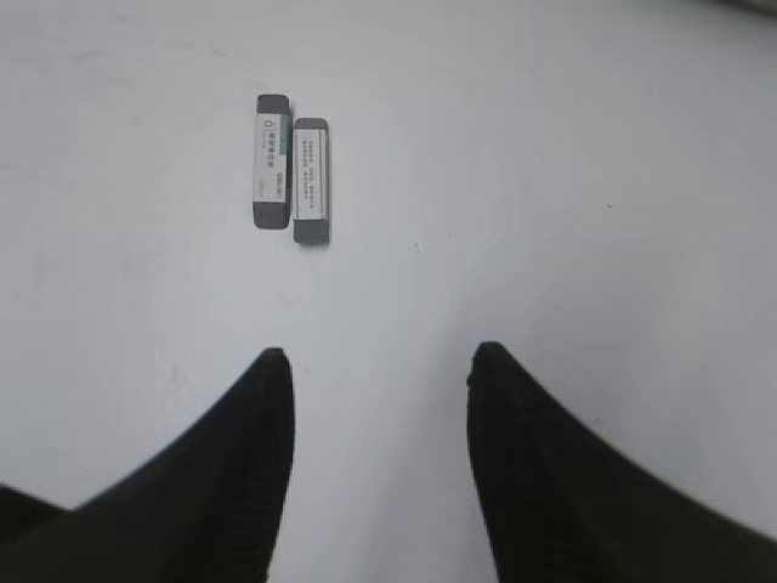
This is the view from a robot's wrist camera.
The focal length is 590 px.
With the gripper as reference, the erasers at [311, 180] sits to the left.
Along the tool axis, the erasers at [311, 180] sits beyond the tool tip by sixteen centimetres.
